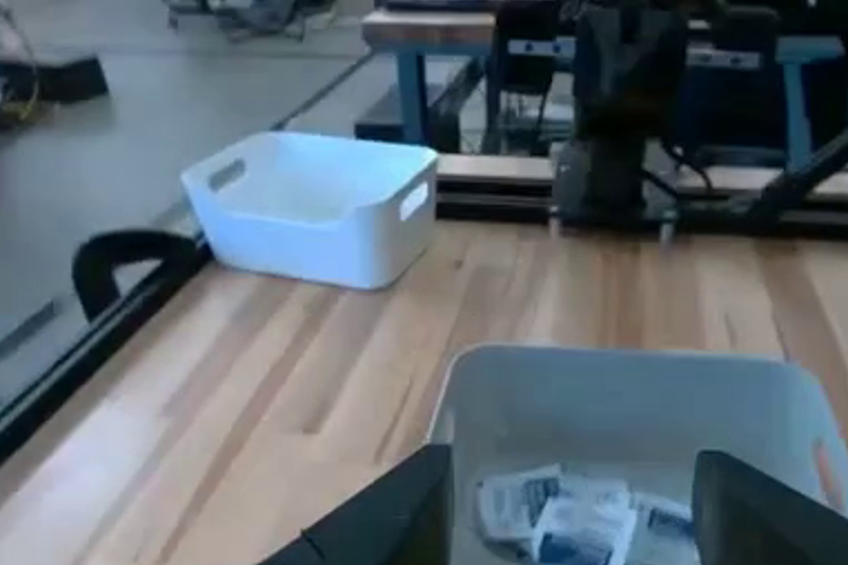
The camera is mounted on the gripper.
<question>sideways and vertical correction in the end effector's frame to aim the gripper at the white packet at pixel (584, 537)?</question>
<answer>Right by 2.3 centimetres / down by 16.4 centimetres.</answer>
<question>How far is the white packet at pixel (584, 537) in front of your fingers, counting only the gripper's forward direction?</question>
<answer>23.7 centimetres.</answer>
